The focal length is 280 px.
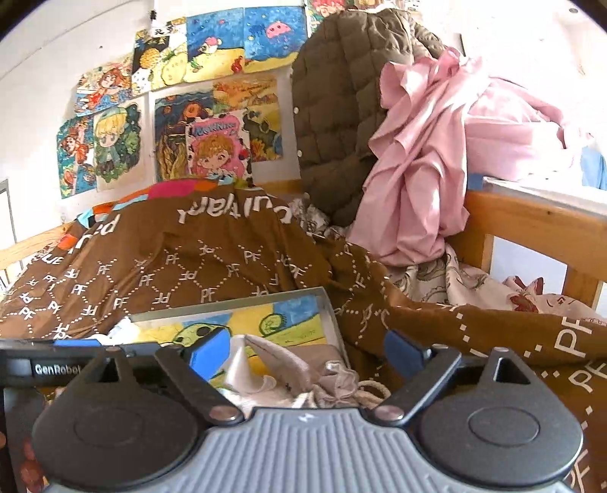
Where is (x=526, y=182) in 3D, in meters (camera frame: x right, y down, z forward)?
(0.317, -0.118, 0.305)

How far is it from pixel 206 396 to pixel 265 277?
1.446 feet

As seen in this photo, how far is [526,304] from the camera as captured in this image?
19.0 centimetres

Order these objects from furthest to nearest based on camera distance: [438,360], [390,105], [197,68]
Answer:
[197,68] → [390,105] → [438,360]

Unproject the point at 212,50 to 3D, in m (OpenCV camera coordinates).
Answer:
(-0.392, -0.882, 0.869)

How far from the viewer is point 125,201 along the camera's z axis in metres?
0.690

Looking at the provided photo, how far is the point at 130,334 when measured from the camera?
0.398 meters

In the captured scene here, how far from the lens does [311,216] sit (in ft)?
2.453

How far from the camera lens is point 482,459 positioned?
0.036 metres

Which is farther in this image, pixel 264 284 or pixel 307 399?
pixel 264 284

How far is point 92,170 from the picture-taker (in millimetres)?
931

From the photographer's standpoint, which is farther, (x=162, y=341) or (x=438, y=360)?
(x=162, y=341)

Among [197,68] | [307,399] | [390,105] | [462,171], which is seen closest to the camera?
[307,399]

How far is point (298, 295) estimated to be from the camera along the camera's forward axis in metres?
0.427

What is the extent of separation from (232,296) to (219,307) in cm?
4.3

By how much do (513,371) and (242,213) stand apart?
59.7 cm

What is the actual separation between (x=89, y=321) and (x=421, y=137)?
0.671m

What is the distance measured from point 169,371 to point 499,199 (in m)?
0.384

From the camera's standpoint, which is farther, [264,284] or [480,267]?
[264,284]

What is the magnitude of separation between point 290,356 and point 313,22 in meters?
1.295

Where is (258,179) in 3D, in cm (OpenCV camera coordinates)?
(-19.4, -33.0, 106.8)

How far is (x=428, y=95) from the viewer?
40.2 cm

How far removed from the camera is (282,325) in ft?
1.296
